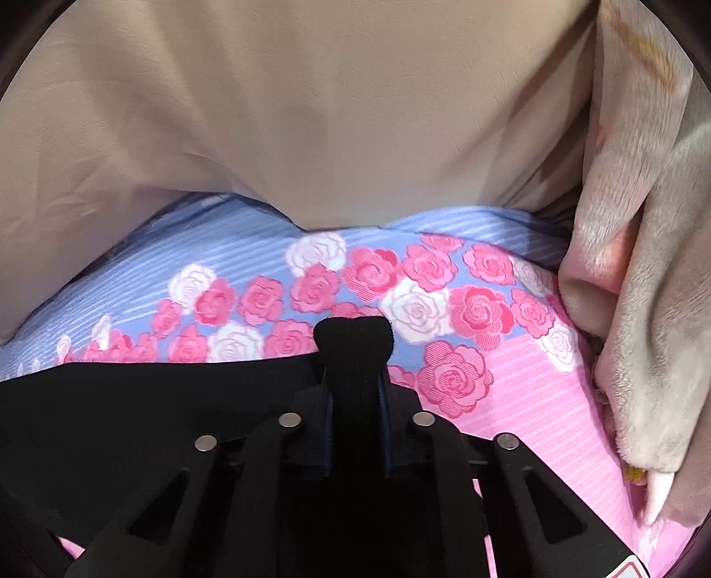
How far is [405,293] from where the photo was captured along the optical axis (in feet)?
0.466

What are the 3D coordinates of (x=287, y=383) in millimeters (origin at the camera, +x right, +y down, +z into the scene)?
(-32, 39, 121)

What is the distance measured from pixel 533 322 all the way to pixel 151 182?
244 millimetres

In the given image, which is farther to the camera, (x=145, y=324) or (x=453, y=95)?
(x=145, y=324)

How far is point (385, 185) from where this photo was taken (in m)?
0.148

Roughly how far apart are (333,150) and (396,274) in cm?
7.5

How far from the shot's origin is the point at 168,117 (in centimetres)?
8.9

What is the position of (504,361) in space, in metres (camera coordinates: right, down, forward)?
(0.071, 0.030, 0.116)

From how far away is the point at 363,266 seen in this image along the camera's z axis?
155 mm

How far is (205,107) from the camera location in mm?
90

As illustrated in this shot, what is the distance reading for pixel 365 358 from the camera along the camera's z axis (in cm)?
11.3

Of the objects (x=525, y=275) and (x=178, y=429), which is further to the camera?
(x=525, y=275)

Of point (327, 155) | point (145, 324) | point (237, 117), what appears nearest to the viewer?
point (237, 117)

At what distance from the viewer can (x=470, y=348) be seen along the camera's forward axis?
122mm

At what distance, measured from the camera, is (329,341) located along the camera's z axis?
12.0cm

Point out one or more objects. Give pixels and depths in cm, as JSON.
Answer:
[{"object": "pants", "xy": [156, 400], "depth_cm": 11.8}, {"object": "beige cover", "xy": [311, 111], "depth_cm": 10.3}]

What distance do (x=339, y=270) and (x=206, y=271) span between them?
0.093 meters

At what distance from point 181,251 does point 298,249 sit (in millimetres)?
99
